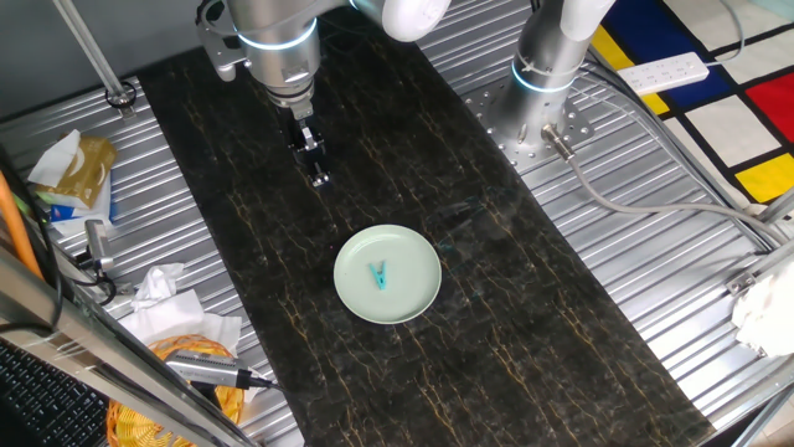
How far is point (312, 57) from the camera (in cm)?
72.9
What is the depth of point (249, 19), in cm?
64.3
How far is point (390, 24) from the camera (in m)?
0.630
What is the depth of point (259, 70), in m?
0.721
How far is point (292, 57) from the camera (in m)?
0.702
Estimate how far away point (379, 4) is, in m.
0.622
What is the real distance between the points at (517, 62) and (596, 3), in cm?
20.6
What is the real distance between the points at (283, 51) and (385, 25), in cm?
13.6
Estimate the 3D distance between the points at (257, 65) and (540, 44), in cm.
52.2
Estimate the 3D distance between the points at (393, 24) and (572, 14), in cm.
40.7
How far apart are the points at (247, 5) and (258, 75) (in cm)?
12.0
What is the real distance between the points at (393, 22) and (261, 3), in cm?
14.5
